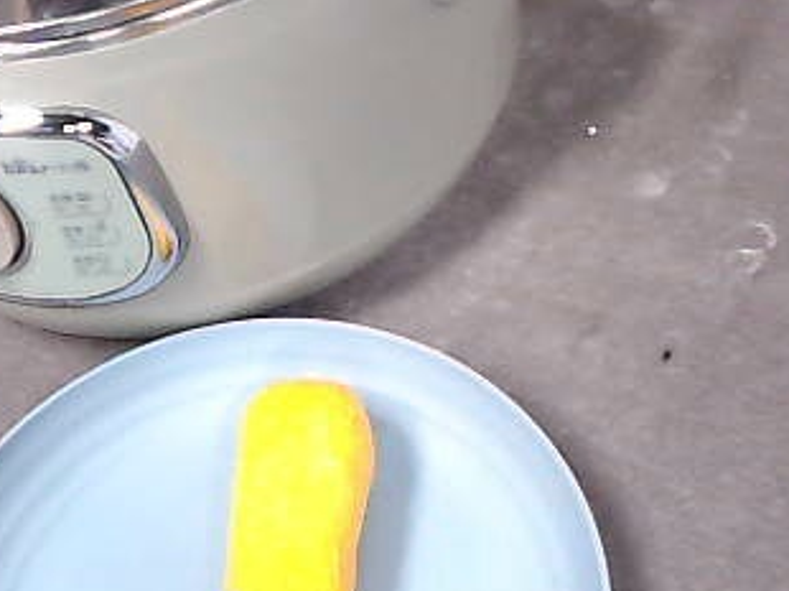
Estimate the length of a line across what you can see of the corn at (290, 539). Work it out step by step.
Physical size: about 3.8 cm
Edge pixels: (229, 531), (360, 550)
Apparent size = sqrt((360 - 229)^2 + (550 - 531)^2) = 132 px
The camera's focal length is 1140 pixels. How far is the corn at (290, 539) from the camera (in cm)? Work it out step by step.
Distance from the camera = focal length * physical size / apparent size = 1140 * 3.8 / 132 = 32.8 cm
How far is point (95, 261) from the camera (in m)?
0.345
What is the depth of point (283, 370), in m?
0.375
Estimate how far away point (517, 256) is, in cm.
39.7
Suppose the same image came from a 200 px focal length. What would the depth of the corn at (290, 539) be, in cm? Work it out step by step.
Distance from the camera = focal length * physical size / apparent size = 200 * 3.8 / 132 = 5.8 cm
